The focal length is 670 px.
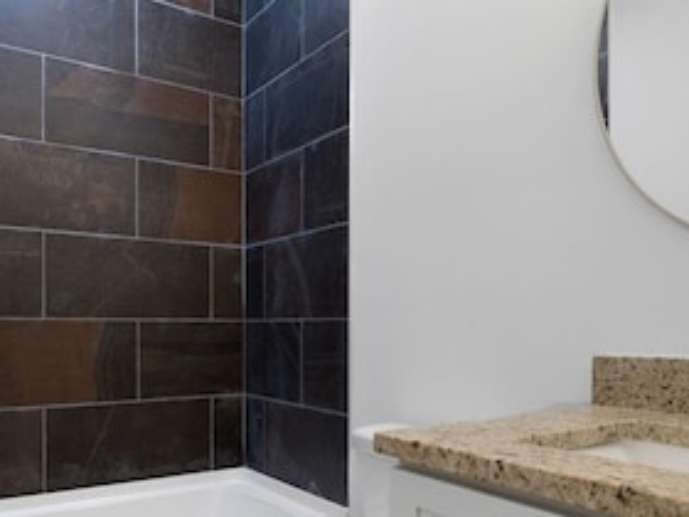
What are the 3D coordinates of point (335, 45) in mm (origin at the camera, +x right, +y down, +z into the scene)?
(-18, -687, 2315)

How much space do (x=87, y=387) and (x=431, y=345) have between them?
4.26 ft

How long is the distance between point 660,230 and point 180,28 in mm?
2060

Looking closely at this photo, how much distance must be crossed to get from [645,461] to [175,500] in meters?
1.87

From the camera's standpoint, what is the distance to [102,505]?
229 centimetres

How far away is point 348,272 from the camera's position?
2166mm

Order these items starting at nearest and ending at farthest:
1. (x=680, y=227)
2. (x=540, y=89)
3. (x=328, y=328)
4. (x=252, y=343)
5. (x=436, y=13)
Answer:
(x=680, y=227) < (x=540, y=89) < (x=436, y=13) < (x=328, y=328) < (x=252, y=343)

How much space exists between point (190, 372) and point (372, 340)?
0.89 meters

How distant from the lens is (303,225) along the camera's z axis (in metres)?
2.40

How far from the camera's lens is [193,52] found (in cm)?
273

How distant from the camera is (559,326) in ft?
4.73

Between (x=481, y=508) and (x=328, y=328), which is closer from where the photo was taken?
(x=481, y=508)

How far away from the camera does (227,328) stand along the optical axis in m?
2.69

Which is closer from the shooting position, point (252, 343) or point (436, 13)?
point (436, 13)

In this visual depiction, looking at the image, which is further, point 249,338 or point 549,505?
point 249,338

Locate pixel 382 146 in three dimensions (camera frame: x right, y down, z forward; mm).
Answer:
(122, -325, 2060)

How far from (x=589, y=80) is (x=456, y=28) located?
49cm

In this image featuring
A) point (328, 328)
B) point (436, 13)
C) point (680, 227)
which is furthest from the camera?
point (328, 328)

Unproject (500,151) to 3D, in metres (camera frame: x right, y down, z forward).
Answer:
(0.39, -0.25, 1.65)

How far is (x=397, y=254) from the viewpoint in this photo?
6.45 feet

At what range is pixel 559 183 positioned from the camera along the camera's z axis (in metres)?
1.49

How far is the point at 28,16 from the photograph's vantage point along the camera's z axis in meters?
2.43

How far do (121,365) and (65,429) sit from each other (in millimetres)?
285
